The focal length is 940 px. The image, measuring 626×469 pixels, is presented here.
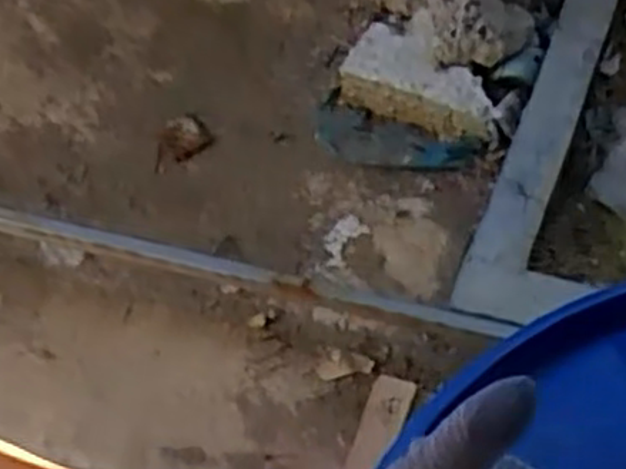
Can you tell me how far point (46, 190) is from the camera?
1.992 meters

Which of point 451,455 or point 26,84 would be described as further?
point 26,84

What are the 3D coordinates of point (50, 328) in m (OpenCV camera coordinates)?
(-0.483, 0.180, 1.843)

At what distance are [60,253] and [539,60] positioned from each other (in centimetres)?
102.1

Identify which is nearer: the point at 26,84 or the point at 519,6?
the point at 519,6

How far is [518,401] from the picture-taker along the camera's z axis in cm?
26.6

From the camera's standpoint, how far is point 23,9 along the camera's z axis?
2214mm

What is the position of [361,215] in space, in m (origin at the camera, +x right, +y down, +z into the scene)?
(0.100, -0.035, 1.855)

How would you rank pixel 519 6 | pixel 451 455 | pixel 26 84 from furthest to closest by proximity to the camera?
pixel 26 84, pixel 519 6, pixel 451 455

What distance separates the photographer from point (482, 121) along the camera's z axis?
1.849 metres

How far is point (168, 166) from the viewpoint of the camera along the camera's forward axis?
200.5 centimetres

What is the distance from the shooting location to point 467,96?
6.088 ft

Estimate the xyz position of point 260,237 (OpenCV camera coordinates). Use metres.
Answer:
(-0.098, 0.008, 1.922)

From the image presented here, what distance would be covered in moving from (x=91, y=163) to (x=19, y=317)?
1.292ft

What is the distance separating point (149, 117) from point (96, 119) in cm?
12.1

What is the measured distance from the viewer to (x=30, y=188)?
200.5cm

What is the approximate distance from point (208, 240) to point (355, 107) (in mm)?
411

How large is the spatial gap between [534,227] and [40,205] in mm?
989

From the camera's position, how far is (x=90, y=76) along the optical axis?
7.119ft

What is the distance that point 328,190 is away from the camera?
1906mm

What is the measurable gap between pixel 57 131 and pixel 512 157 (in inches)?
38.27

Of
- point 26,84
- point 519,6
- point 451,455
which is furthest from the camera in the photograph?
point 26,84
